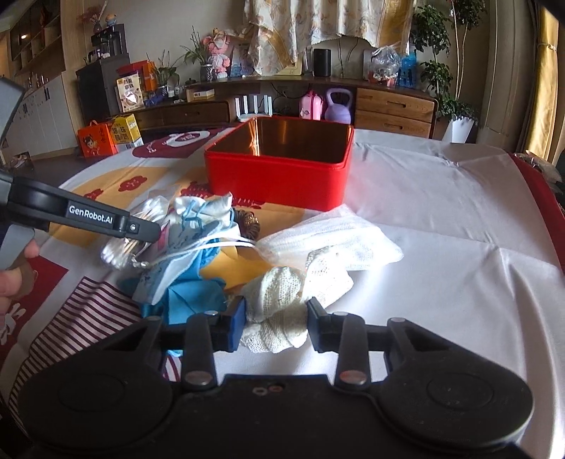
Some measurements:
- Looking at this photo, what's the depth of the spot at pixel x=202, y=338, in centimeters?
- approximately 7.6 cm
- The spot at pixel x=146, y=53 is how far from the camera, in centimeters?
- approximately 171.3 cm
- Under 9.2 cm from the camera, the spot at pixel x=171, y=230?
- no
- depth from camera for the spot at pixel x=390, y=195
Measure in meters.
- approximately 0.341 m
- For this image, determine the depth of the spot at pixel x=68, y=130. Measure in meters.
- approximately 2.042 m
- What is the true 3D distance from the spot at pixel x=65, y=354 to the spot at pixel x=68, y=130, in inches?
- approximately 123.7 in
